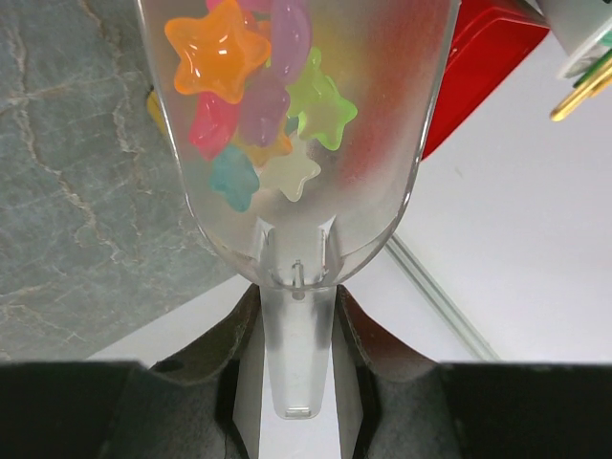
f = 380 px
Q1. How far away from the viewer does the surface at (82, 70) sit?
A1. approx. 15.3 cm

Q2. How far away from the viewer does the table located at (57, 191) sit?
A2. approx. 20.0 cm

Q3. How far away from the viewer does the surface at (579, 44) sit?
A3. approx. 24.8 cm

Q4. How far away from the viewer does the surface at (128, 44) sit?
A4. approx. 15.6 cm

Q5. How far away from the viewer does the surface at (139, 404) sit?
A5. approx. 3.7 cm

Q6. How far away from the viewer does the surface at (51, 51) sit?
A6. approx. 13.9 cm

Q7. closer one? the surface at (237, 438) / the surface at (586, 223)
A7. the surface at (237, 438)

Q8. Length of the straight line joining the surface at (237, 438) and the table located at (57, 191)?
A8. approx. 18.7 cm

